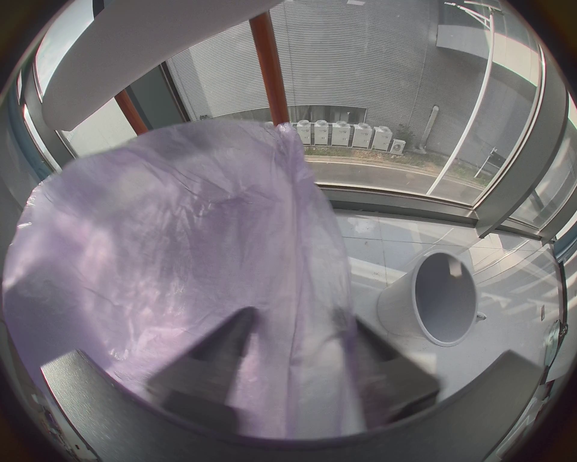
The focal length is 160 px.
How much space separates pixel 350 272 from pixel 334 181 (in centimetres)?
38.0

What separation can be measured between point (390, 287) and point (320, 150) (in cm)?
51.6

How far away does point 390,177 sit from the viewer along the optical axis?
0.560m

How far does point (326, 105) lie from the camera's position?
389 millimetres

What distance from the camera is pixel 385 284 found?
48.3 cm

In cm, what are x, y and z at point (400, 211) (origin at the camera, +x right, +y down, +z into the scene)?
(49.0, -9.0, 60.1)

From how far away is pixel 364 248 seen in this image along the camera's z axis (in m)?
0.558

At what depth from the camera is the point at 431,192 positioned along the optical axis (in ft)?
1.844

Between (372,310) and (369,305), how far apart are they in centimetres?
2.1

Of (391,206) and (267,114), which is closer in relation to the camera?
(267,114)

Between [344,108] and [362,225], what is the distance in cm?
43.4

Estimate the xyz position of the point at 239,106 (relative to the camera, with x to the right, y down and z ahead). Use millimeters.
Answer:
(-160, -410, 416)

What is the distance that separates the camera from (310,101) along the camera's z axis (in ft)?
1.267

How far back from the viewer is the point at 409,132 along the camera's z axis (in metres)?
0.388

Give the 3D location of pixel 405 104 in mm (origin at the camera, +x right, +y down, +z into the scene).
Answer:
(349, -381, 320)

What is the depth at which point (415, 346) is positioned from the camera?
35.9 cm

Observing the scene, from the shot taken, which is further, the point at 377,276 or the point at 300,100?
the point at 377,276

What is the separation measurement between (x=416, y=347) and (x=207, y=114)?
1079mm

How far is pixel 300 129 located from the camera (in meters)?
0.474

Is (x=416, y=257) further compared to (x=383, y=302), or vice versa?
(x=416, y=257)

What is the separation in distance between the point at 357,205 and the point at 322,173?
19.8 cm
